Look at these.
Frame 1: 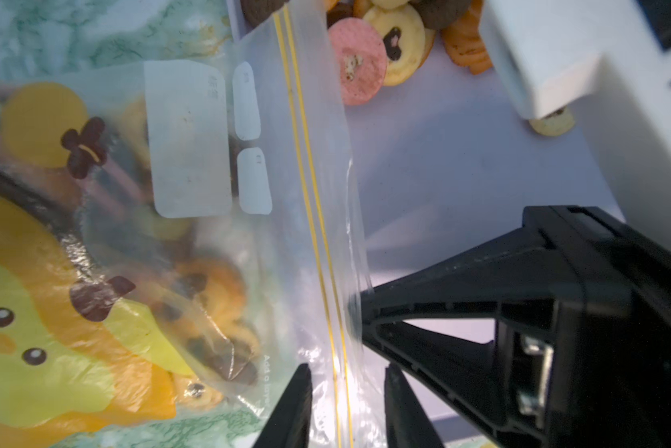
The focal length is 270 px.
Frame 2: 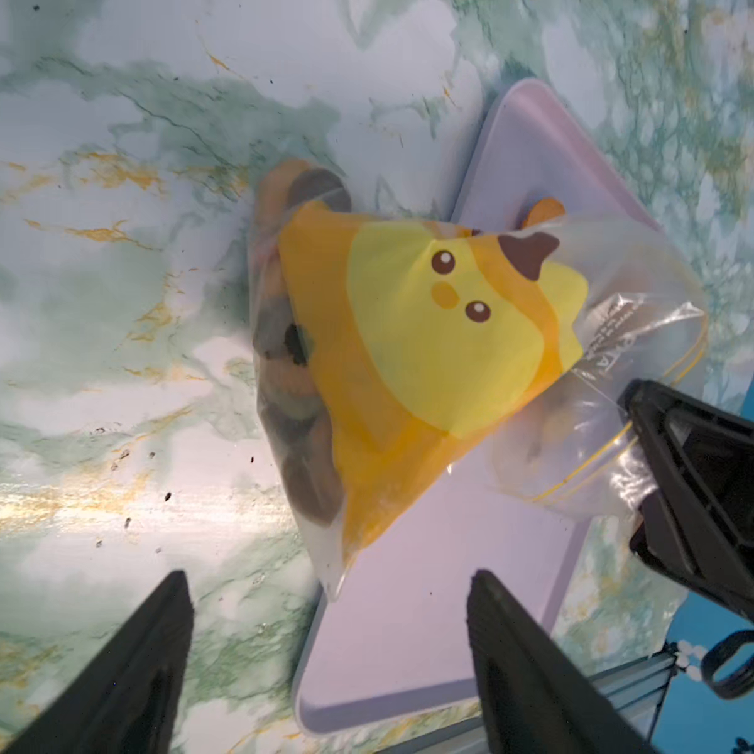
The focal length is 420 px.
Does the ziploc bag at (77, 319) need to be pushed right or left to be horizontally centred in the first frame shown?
right
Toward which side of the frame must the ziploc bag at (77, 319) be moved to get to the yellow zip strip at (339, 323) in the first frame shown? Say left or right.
right
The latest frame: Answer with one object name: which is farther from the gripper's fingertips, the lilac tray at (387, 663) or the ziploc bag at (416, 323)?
lilac tray
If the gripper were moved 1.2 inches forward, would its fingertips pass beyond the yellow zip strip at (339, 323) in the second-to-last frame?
Yes
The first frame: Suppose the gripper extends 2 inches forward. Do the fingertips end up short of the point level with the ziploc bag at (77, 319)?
No
